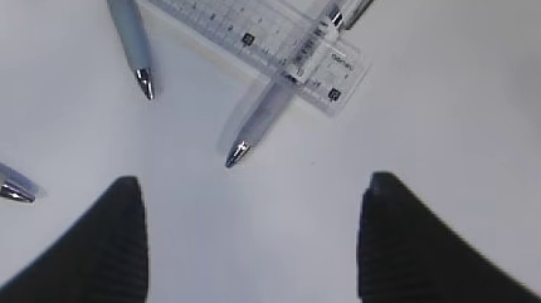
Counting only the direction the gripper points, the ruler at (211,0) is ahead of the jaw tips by 7.1 in.
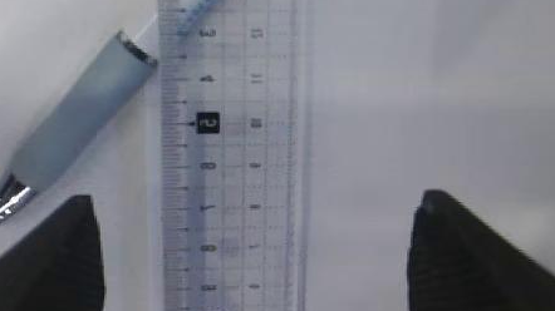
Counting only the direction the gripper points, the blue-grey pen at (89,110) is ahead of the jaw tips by 0.9 in.
